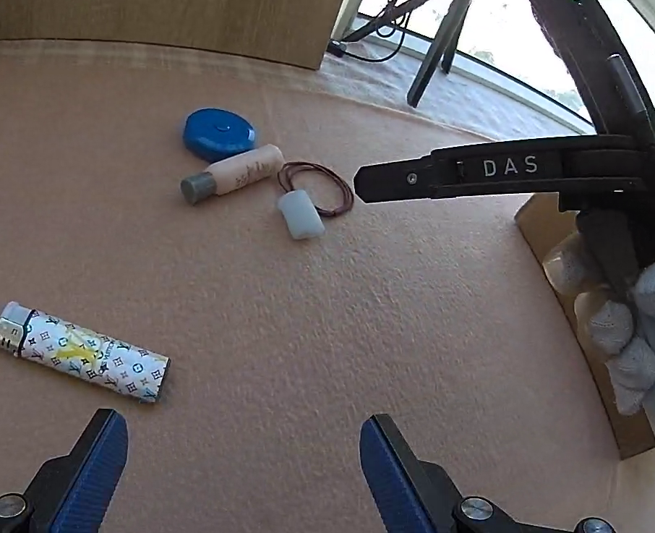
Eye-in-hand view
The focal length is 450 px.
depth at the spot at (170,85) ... 32.3 centimetres
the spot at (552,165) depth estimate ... 14.1 centimetres
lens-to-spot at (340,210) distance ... 30.3 centimetres
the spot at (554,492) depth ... 24.6 centimetres
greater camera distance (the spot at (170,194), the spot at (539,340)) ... the spot at (539,340)
